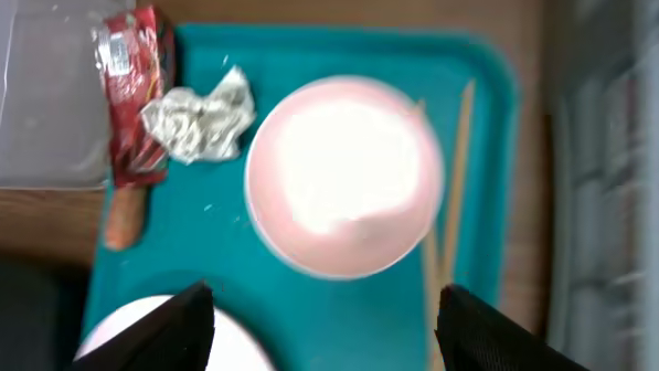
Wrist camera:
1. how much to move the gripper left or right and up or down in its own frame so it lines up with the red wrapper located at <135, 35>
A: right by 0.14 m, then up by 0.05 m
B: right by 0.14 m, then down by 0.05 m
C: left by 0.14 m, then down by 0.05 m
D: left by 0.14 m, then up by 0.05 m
D
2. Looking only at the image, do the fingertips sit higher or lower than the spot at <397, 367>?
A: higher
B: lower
A
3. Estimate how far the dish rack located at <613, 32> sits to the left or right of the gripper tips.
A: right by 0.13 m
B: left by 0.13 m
A
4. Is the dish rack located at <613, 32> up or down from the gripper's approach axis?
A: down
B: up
B
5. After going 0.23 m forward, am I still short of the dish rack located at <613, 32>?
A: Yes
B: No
B
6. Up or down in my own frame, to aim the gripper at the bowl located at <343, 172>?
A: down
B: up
A
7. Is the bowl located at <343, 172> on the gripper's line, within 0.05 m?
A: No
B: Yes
B
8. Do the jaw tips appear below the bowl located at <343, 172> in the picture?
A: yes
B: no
A
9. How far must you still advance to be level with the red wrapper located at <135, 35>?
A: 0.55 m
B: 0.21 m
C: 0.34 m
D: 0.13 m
B
